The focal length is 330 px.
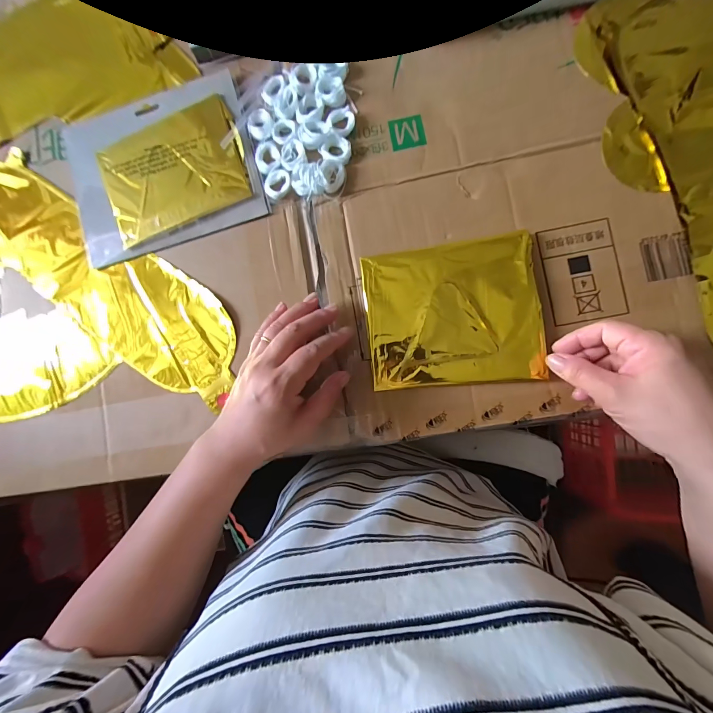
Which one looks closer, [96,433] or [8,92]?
[96,433]

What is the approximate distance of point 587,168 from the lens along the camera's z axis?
1.009 feet

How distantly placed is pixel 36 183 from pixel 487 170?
0.508m

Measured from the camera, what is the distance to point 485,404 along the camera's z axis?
308 mm

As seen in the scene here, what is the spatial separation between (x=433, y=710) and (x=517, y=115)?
17.18 inches

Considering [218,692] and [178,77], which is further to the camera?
[178,77]

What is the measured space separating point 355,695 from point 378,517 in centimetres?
11.2

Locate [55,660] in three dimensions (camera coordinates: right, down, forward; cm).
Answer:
(-19.5, 19.7, 21.4)

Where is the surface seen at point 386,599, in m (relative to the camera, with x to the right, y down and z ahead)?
(0.015, 0.120, 0.164)

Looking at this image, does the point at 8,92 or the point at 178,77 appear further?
the point at 8,92

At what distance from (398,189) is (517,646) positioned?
34.3cm

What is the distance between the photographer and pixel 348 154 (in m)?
0.328

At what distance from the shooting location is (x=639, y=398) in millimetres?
227

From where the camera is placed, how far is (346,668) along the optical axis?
0.139 meters

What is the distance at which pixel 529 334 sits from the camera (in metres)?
0.296

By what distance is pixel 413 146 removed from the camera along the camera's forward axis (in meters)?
0.328

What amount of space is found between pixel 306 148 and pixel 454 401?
29.1 centimetres

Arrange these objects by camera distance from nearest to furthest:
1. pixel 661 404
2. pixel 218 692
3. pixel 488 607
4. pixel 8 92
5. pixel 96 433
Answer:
pixel 218 692 < pixel 488 607 < pixel 661 404 < pixel 96 433 < pixel 8 92

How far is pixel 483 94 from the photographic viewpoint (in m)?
0.328

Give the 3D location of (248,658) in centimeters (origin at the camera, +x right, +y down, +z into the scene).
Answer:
(-4.7, 13.1, 14.3)

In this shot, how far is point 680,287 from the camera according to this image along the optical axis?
0.970ft

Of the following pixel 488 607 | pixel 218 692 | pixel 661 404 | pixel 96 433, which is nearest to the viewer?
pixel 218 692

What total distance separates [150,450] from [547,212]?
1.482 feet
